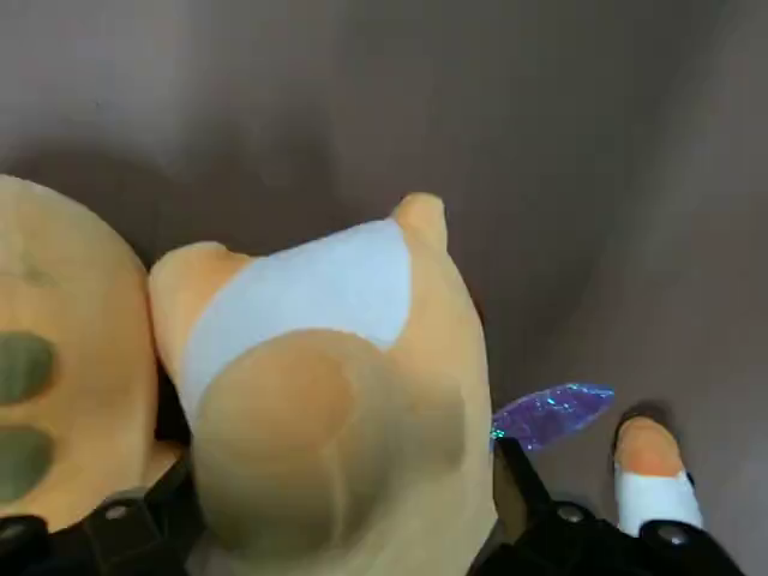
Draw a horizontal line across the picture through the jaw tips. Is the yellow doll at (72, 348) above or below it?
above
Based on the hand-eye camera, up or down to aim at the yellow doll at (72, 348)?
up
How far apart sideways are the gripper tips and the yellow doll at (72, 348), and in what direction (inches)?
3.3in left
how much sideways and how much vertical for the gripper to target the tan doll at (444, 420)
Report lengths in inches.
1.0in right / 0.7in up
